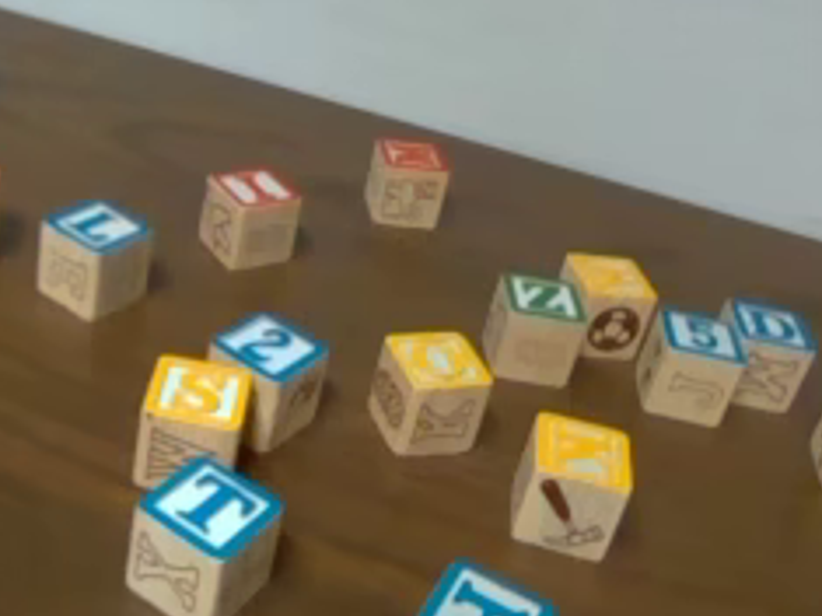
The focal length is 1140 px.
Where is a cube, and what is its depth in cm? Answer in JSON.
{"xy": [211, 516], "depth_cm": 30.1}
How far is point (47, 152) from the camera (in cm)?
52.6
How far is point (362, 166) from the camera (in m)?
0.576
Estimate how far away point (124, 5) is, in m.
0.650
